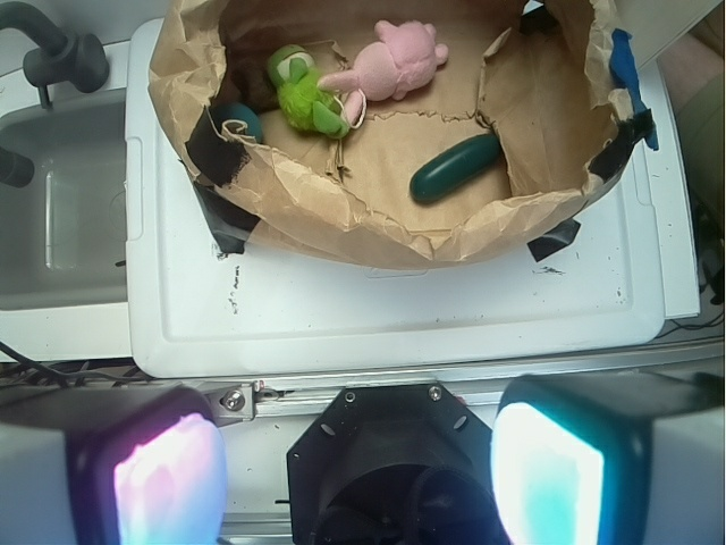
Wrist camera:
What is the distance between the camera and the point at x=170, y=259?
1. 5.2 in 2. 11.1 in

2

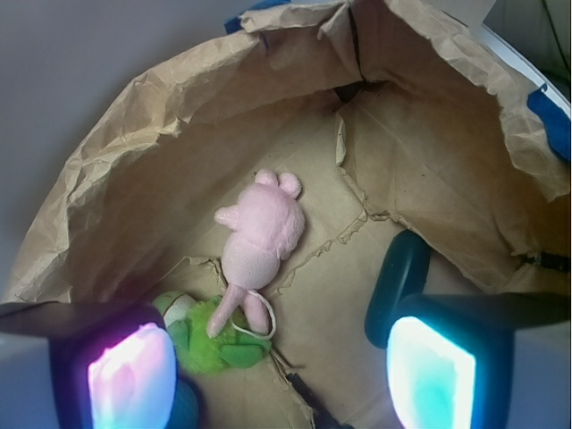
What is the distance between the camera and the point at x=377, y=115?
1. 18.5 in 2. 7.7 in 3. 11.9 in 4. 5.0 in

2

